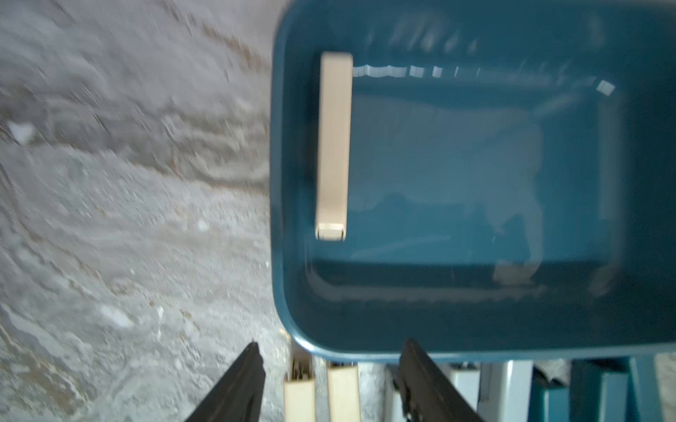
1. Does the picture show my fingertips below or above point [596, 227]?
below
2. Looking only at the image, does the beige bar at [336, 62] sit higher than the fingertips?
yes
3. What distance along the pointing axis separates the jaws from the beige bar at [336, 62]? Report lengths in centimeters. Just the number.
16.0
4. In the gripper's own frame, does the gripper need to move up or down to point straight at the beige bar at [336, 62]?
up
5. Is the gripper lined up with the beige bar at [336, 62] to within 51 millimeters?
no
